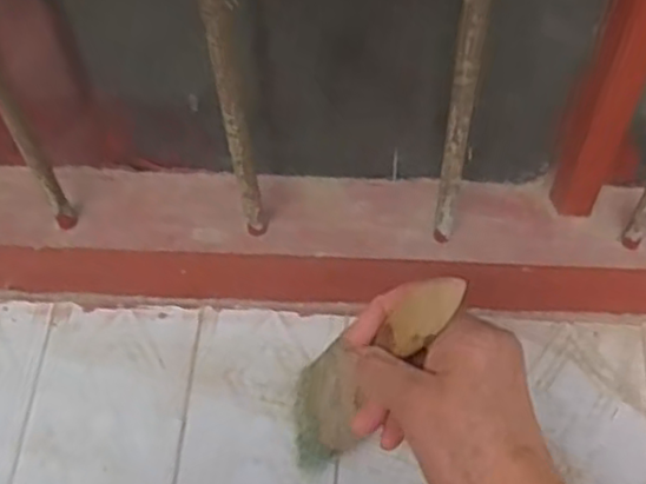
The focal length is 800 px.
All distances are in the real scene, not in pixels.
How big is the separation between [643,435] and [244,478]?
0.248 meters

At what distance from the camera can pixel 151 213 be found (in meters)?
0.517

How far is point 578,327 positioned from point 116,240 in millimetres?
304

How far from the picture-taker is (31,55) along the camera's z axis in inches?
20.95

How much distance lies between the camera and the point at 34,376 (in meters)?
0.514

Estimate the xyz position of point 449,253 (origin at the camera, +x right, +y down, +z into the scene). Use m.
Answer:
(0.079, 0.009, 0.499)

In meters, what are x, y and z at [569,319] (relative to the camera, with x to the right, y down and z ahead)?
(0.165, 0.052, 0.523)

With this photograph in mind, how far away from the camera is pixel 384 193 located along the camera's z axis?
526mm

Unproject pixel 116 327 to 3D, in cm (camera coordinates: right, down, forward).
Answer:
(-13.5, 5.8, 53.1)

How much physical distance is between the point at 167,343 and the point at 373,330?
0.189 meters

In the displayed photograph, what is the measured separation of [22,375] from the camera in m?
0.514

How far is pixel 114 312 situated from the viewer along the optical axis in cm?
54.1

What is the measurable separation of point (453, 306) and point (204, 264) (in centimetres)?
22.5

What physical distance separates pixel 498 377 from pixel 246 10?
239 millimetres

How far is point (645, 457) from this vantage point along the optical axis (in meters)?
0.466

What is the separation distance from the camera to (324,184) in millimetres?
533

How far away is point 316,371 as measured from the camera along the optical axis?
45.7cm
